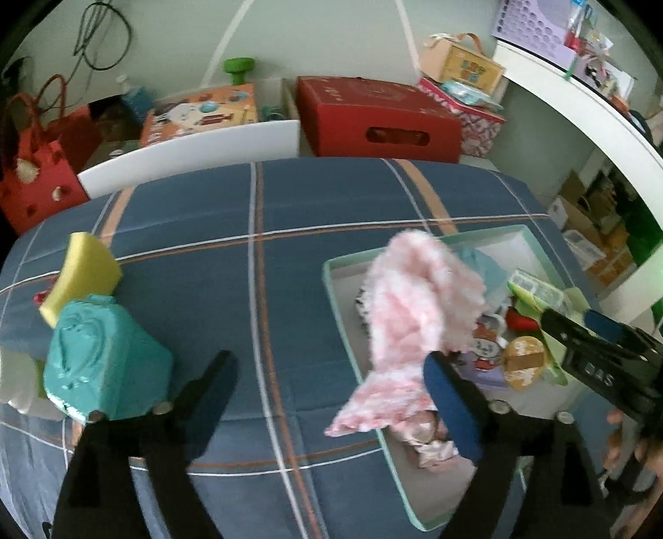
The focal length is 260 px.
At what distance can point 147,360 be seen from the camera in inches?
5.49

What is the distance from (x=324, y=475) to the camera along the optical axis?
14.8cm

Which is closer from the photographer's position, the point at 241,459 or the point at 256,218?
the point at 241,459

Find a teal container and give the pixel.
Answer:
(104, 366)

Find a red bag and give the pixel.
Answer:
(27, 182)

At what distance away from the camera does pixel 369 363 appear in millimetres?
199

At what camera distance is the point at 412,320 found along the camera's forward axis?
15.6cm

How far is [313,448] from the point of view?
0.524 feet

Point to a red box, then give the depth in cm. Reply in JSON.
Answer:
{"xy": [379, 118], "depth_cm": 43.0}

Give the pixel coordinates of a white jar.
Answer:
[6, 383]

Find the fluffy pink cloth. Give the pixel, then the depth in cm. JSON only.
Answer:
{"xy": [419, 314], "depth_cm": 15.4}

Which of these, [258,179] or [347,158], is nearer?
[258,179]

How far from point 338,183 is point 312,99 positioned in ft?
0.771

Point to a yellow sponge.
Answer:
(81, 276)

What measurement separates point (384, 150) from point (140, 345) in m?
0.494

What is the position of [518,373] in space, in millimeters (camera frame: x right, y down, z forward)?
(173, 93, 182)

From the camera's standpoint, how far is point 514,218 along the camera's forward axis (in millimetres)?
341

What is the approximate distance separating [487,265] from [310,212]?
7.80 inches

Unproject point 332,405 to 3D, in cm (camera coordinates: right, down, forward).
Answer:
(0.1, 10.3, 18.0)

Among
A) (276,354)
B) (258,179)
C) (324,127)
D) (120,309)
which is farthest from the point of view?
(324,127)

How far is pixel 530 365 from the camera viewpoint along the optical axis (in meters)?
0.179

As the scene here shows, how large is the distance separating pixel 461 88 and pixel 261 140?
1.610 ft

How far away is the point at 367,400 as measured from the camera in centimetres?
13.9
